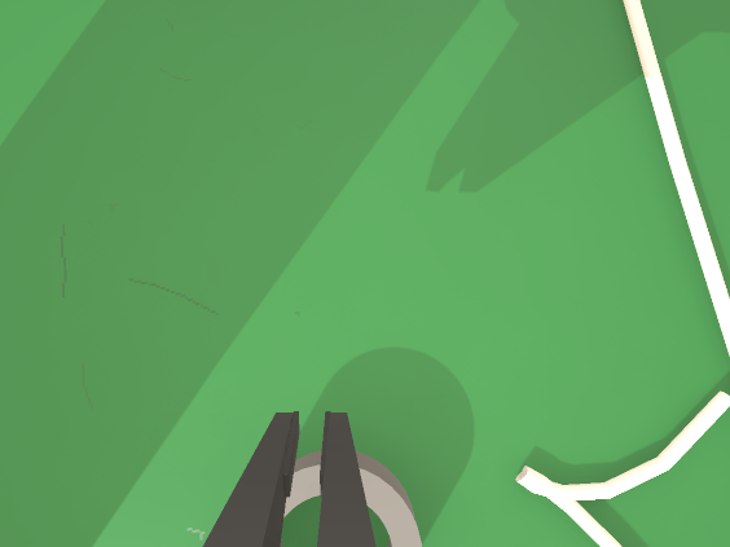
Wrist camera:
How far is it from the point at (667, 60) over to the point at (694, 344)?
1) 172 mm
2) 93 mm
2
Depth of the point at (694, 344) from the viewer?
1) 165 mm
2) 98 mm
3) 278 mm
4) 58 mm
1
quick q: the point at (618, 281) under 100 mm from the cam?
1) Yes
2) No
2
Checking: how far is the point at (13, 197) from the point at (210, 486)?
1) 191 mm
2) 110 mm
2
